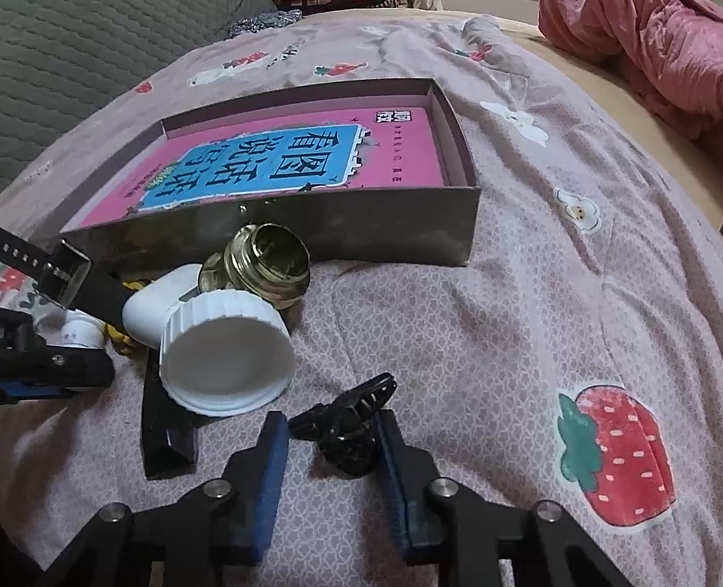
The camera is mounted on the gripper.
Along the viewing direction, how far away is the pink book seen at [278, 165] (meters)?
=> 0.237 meters
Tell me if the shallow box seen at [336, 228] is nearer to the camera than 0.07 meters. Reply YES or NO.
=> NO
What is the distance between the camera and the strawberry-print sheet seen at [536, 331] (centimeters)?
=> 12.4 centimeters
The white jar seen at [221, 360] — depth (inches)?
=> 4.6 inches
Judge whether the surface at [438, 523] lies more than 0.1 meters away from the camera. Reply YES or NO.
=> NO
